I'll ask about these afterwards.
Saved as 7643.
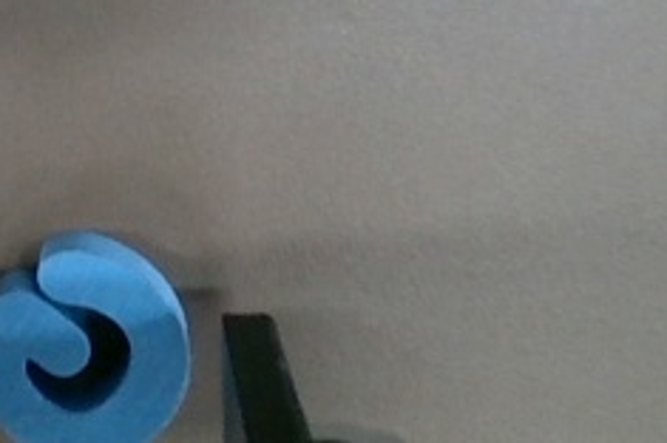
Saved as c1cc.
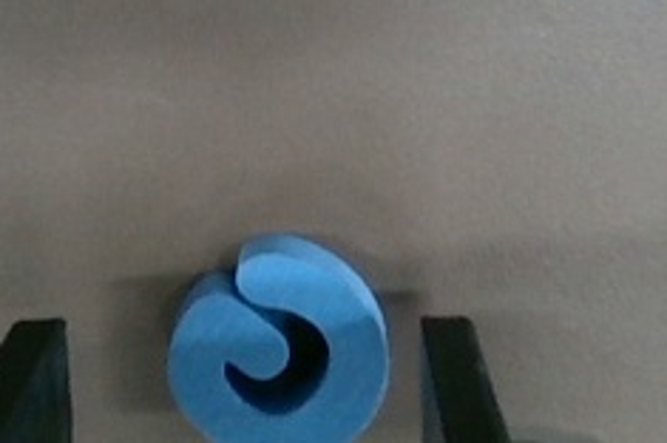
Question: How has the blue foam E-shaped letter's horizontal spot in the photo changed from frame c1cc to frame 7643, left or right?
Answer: left

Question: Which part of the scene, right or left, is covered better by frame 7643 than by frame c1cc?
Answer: right

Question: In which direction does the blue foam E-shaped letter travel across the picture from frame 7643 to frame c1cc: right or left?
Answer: right

